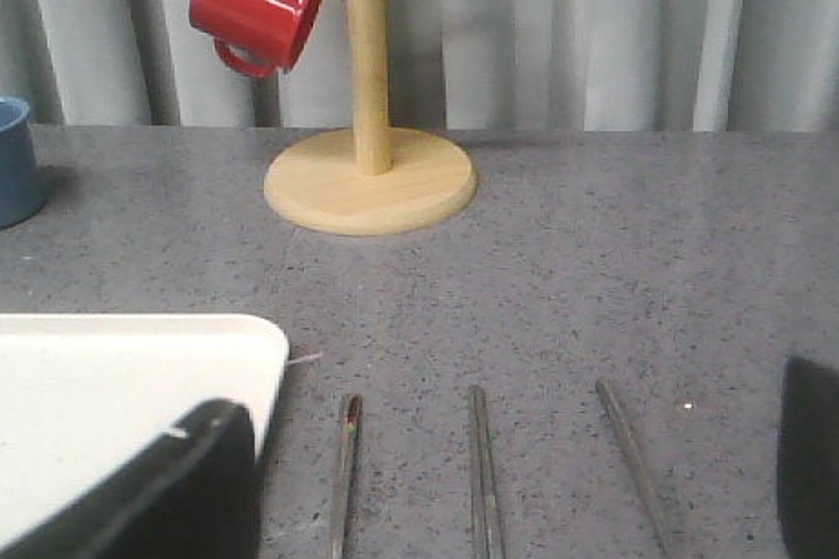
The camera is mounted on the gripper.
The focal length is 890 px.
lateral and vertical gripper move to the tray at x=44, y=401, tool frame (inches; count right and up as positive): (-9.0, -6.7)
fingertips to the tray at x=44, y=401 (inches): 15.7
